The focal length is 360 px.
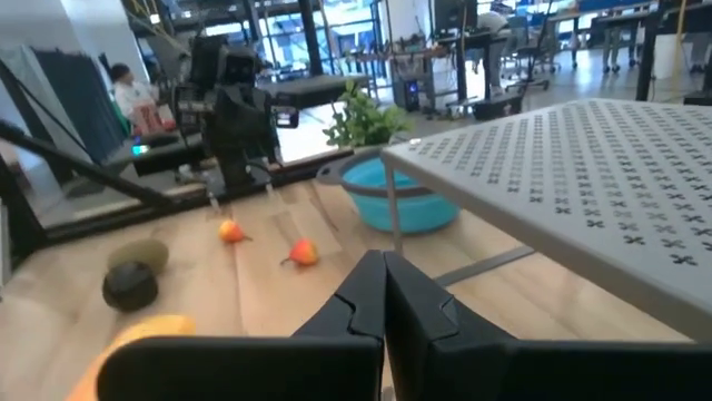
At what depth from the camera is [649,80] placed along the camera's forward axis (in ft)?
9.05

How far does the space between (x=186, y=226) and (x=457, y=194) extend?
0.54 meters

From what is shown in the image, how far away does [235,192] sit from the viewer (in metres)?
0.69

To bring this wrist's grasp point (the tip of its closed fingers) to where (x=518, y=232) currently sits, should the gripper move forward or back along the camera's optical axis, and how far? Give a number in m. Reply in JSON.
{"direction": "forward", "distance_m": 0.059}

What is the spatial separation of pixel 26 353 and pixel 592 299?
22.25 inches

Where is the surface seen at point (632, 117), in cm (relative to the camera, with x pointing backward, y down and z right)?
(-28.2, -6.8, 22.0)

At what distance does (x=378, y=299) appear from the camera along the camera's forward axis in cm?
7.4

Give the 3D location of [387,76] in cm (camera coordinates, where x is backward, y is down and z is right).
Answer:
(-478.1, -167.8, 45.1)

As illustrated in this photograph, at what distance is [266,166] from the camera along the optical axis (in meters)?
0.77

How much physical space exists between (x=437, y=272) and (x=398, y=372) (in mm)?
327

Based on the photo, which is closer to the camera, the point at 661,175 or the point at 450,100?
the point at 661,175

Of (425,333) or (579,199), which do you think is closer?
(425,333)

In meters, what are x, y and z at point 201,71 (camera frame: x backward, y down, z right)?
(-0.539, -0.197, -0.228)

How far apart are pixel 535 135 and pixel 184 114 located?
1.443ft

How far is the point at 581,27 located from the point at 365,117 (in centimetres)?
512.6

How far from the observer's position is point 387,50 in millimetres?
4665

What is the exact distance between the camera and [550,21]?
173.41 inches

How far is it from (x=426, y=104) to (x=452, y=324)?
508.9cm

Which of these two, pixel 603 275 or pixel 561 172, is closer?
pixel 603 275

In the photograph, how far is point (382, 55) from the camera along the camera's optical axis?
15.339 ft

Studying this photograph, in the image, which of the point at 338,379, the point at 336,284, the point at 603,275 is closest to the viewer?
the point at 338,379

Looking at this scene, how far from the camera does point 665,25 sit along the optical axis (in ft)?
7.83

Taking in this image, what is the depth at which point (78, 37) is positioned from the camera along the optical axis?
377.5 centimetres

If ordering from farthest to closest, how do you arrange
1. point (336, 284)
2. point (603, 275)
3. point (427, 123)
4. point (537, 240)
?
1. point (427, 123)
2. point (336, 284)
3. point (537, 240)
4. point (603, 275)

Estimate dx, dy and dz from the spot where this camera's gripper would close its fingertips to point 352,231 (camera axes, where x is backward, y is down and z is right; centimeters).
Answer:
(-40.3, 2.1, -1.3)

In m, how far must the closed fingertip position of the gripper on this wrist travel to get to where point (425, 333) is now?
0.05

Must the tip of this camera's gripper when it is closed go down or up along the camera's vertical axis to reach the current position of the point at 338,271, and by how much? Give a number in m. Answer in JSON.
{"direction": "down", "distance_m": 0.062}
